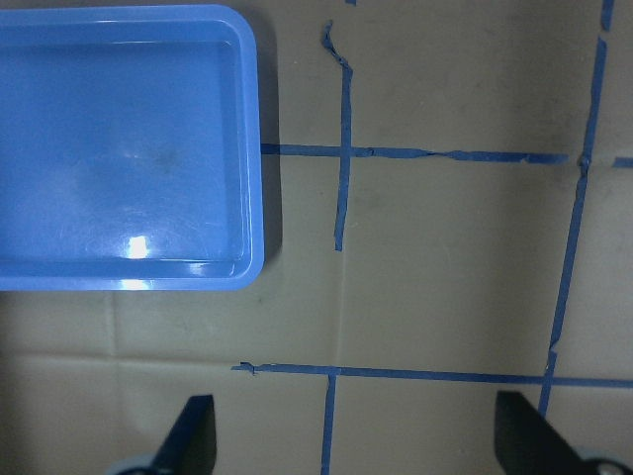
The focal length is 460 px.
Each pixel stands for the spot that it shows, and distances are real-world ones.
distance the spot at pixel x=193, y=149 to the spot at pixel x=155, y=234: 9.8 cm
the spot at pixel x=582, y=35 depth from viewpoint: 42.9 cm
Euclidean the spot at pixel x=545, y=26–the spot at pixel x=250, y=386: 47.5 cm
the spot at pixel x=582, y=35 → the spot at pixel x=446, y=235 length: 22.5 cm
